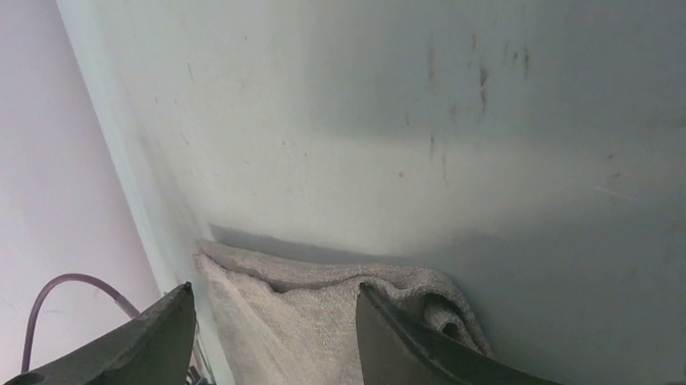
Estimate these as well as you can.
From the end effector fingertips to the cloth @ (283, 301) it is 6cm.
